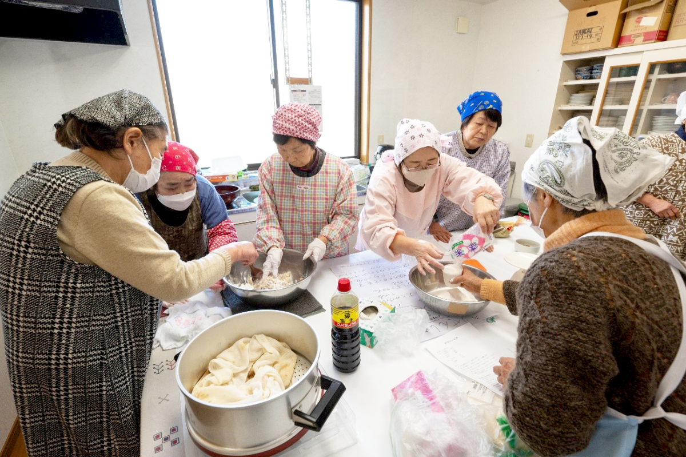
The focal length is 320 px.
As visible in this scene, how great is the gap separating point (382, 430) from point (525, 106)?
3.97 m

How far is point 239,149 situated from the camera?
135 inches

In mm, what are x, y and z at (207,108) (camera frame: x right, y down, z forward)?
(-1346, -1184, 3139)

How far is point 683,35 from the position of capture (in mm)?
2348

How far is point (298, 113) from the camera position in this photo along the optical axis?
140 centimetres

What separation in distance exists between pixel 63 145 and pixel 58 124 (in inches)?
2.2

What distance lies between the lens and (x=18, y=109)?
2305 millimetres

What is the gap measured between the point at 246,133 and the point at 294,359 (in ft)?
9.99

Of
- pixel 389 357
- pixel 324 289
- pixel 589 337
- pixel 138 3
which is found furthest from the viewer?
pixel 138 3

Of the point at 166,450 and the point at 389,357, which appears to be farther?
the point at 389,357

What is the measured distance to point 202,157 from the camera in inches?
127

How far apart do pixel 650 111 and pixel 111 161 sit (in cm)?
385

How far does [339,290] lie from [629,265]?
0.60m

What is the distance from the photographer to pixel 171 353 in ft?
3.26

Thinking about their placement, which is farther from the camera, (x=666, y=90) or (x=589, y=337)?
(x=666, y=90)

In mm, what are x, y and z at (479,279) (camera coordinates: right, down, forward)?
(493, 183, 1140)

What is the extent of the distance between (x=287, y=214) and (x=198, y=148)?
83.0 inches

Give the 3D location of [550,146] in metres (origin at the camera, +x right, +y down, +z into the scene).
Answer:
(0.51, -0.20, 0.78)

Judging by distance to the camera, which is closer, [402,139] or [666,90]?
[402,139]

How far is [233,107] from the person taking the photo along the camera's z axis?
3.27 metres

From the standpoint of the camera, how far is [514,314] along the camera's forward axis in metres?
1.04

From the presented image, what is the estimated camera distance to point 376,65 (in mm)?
3502

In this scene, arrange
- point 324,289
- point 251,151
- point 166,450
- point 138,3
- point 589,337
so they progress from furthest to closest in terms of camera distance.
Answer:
point 251,151 > point 138,3 > point 324,289 > point 166,450 > point 589,337
